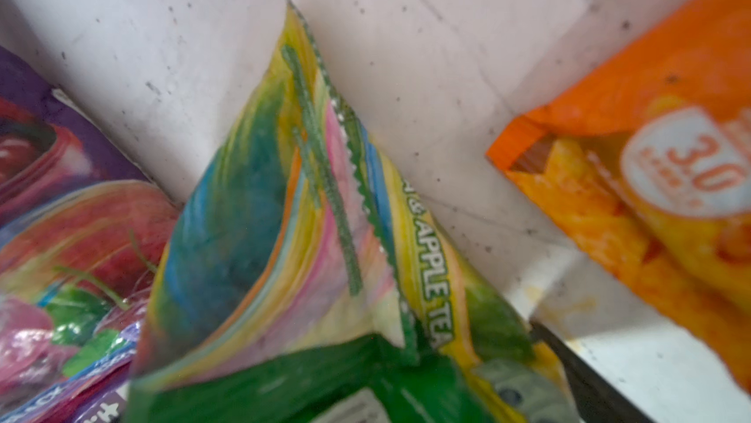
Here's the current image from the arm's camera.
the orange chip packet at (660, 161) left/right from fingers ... 4.7 cm right
